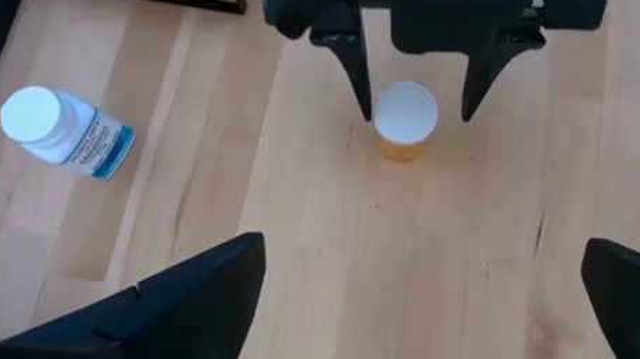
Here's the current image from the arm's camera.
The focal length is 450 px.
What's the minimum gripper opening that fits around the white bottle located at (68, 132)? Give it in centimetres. 4.9 cm.
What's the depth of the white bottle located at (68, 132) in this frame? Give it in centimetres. 30.6 cm.
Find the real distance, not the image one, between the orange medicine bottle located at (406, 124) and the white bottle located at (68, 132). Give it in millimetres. 232 mm.
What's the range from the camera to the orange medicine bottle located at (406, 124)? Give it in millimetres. 310 mm.
